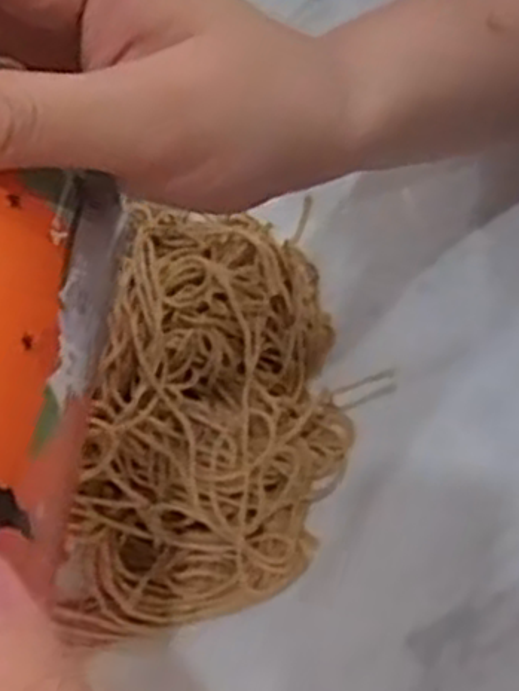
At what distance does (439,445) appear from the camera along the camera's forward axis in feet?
1.386

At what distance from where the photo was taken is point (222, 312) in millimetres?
409

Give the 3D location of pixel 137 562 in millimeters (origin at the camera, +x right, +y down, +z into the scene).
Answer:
(-44, 80, 417)

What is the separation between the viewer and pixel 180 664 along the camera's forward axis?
1.343 ft

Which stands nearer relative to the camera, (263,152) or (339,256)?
(263,152)

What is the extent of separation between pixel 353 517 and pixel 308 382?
5.7 cm

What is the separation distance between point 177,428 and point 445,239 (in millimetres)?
147

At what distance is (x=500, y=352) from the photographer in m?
0.432

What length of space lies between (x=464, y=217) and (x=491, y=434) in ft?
0.323

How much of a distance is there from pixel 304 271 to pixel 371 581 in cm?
12.9

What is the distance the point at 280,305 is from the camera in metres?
0.431

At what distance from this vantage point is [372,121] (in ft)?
0.916

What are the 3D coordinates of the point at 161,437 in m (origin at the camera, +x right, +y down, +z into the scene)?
(-0.035, 0.032, 0.397)

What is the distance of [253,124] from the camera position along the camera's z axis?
232mm

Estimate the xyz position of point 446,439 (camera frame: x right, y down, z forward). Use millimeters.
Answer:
(77, 38, 423)

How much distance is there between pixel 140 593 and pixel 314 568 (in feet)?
0.215

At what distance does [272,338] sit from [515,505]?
0.119 m

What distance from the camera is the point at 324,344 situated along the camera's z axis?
43.9 centimetres

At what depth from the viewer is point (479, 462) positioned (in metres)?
0.419

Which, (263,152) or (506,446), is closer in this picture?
(263,152)

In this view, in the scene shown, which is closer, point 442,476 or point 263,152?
point 263,152
